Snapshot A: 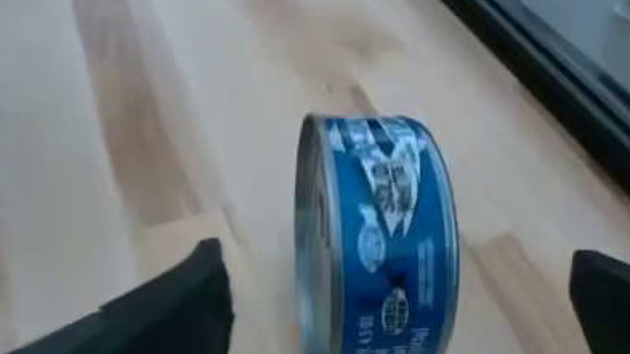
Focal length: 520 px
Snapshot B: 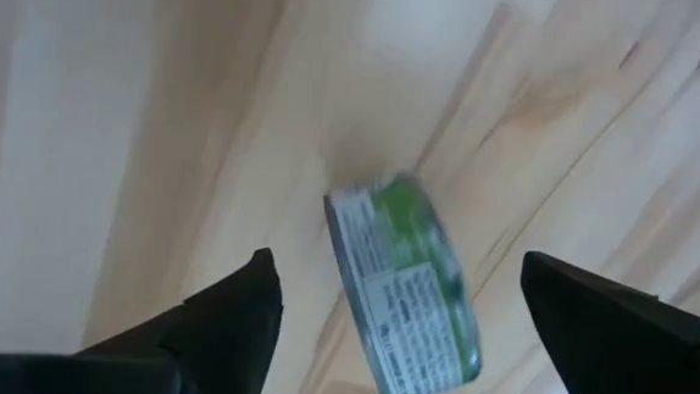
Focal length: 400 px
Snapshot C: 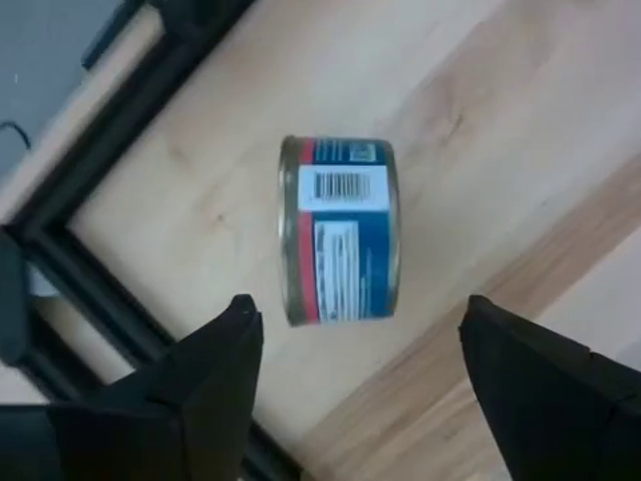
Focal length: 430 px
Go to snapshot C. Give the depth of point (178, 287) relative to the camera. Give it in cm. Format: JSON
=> {"estimate_cm": 26.3}
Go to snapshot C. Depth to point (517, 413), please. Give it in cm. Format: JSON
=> {"estimate_cm": 7.9}
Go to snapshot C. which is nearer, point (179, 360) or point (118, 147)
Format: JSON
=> {"estimate": "point (179, 360)"}
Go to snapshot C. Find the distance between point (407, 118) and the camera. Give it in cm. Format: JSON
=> {"estimate_cm": 23.8}
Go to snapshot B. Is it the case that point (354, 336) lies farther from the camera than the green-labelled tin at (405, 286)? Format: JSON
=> {"estimate": true}
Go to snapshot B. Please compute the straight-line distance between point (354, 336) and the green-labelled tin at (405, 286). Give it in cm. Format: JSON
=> {"estimate_cm": 12.3}
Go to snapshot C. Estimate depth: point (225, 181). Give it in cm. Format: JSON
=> {"estimate_cm": 25.4}
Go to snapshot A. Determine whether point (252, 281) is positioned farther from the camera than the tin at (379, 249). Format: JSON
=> {"estimate": true}
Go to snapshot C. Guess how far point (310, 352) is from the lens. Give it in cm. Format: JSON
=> {"estimate_cm": 25.5}
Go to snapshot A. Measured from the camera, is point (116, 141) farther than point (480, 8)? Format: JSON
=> {"estimate": false}
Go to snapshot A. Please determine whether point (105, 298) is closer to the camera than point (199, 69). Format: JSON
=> {"estimate": true}
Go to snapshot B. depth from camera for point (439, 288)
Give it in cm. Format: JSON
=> {"estimate_cm": 10.7}
